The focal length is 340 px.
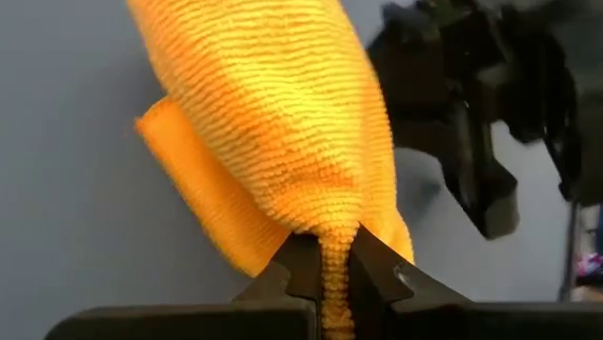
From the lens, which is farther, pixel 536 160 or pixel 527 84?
pixel 536 160

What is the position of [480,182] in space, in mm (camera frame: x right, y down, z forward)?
(88, 6, 167)

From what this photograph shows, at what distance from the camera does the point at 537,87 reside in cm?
13.5

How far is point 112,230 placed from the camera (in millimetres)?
126

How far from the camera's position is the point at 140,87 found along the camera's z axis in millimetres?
152

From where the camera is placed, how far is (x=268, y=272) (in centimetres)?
7.0

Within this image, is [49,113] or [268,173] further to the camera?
[49,113]

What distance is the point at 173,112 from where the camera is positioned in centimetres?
11.2

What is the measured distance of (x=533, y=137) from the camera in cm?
14.6

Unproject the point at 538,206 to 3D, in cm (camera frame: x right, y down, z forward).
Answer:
(23.1, 3.6, 33.2)

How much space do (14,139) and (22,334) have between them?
0.066m

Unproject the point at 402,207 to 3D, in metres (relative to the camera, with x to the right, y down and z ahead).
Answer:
(0.066, 0.025, 0.224)

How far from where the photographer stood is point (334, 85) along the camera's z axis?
0.322 ft

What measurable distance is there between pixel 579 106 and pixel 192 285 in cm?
14.7

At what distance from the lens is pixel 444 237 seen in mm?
239

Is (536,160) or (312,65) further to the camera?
(536,160)

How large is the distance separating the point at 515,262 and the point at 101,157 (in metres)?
0.306

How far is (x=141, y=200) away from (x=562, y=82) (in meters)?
0.159

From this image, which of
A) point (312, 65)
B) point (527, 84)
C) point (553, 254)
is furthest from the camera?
point (553, 254)

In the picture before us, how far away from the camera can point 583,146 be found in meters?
0.107

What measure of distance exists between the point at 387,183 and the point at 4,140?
134 millimetres

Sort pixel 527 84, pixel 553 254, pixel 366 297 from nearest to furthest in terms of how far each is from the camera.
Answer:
1. pixel 366 297
2. pixel 527 84
3. pixel 553 254

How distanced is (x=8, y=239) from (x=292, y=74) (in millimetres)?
106
